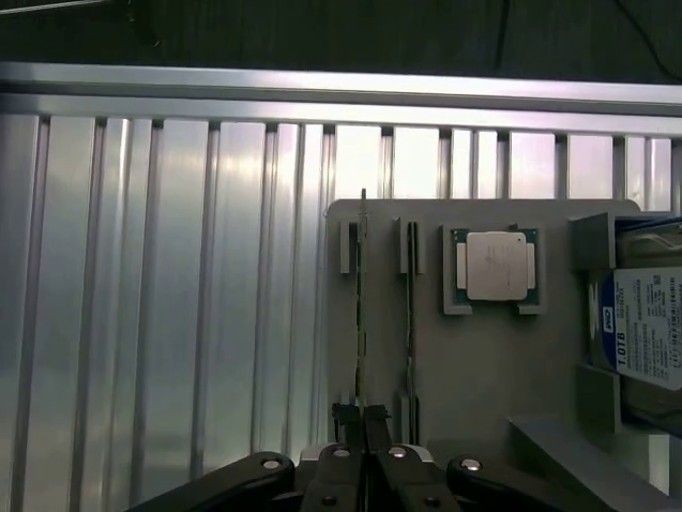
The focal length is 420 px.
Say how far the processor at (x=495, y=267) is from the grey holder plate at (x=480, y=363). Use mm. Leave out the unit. 64
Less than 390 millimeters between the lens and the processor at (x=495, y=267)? Yes
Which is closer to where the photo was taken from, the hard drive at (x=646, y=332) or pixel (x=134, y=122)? hard drive at (x=646, y=332)
